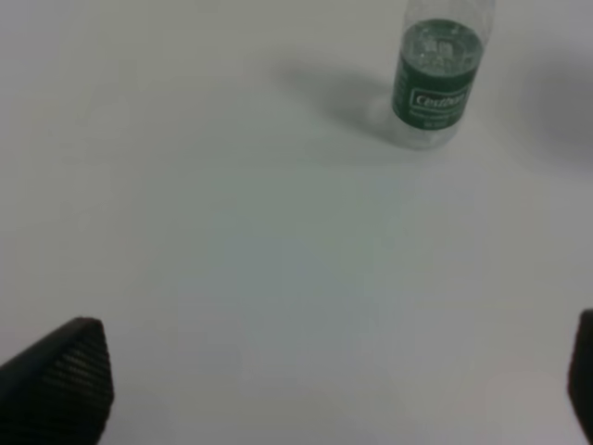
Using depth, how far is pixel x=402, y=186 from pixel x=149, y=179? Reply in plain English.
Taking depth into account, pixel x=402, y=186 and pixel x=149, y=179 are 0.192 m apart.
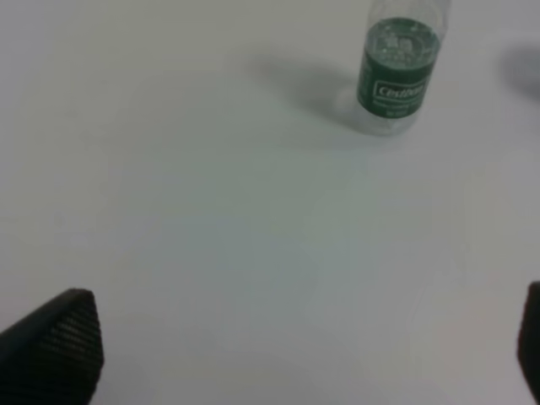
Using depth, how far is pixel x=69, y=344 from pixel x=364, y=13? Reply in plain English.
Taking depth into account, pixel x=69, y=344 and pixel x=364, y=13 are 0.508 m apart.
